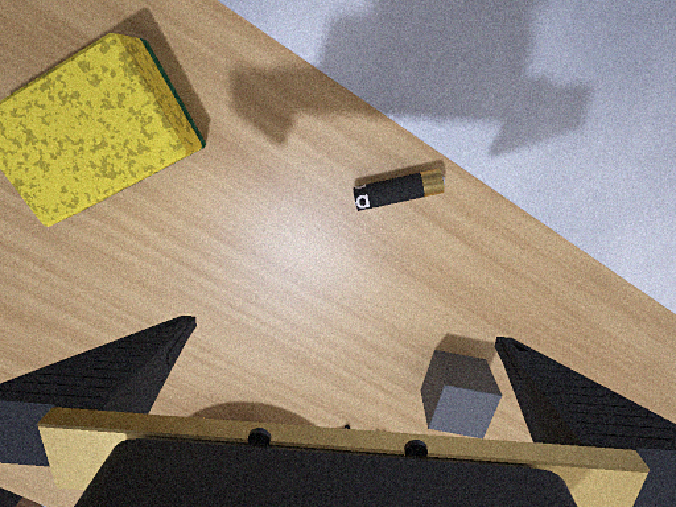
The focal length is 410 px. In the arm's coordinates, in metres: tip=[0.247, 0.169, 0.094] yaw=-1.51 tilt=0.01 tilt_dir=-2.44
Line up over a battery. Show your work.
Battery: pixel (399, 189)
Where the gripper would land: (350, 228)
Offset right in the image: about 0.026 m
Offset up in the image: about 0.029 m
Image right, in the arm's axes = (cos(yaw), sin(yaw)) = (cos(-1.51), sin(-1.51)) = (0.061, -0.998)
Image up, in the arm's axes = (-sin(yaw), cos(yaw)) = (0.998, 0.061)
Move = offset right * image right + offset up * image up = 0.026 * (0.061, -0.998) + 0.029 * (0.998, 0.061) = (0.031, -0.024) m
Target = tip + move = (0.247, 0.169) + (0.031, -0.024) = (0.278, 0.145) m
Length of the move = sqrt(0.031^2 + (-0.024)^2) = 0.039 m
Lined up before the move (within 0.02 m)? 0.039 >= 0.02, so no
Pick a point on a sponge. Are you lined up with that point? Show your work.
Sponge: pixel (93, 128)
Where the gripper would land: (350, 228)
Offset right in the image: about -0.131 m
Offset up in the image: about 0.056 m
Image right, in the arm's axes = (cos(yaw), sin(yaw)) = (cos(-1.51), sin(-1.51)) = (0.061, -0.998)
Image up, in the arm's axes = (-sin(yaw), cos(yaw)) = (0.998, 0.061)
Move = offset right * image right + offset up * image up = -0.131 * (0.061, -0.998) + 0.056 * (0.998, 0.061) = (0.048, 0.134) m
Target = tip + move = (0.247, 0.169) + (0.048, 0.134) = (0.295, 0.303) m
Length of the move = sqrt(0.048^2 + 0.134^2) = 0.142 m
Lined up (within 0.02 m)? 0.142 >= 0.02, so no
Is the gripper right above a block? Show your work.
Block: pixel (460, 394)
Where the gripper would land: (350, 228)
Offset right in the image: about 0.074 m
Offset up in the image: about -0.091 m
Image right, in the arm's axes = (cos(yaw), sin(yaw)) = (cos(-1.51), sin(-1.51)) = (0.061, -0.998)
Image up, in the arm's axes = (-sin(yaw), cos(yaw)) = (0.998, 0.061)
Move = offset right * image right + offset up * image up = 0.074 * (0.061, -0.998) + (-0.091) * (0.998, 0.061) = (-0.086, -0.079) m
Target = tip + move = (0.247, 0.169) + (-0.086, -0.079) = (0.161, 0.090) m
Length of the move = sqrt((-0.086)^2 + (-0.079)^2) = 0.117 m
Lined up (within 0.02 m)? 0.117 >= 0.02, so no
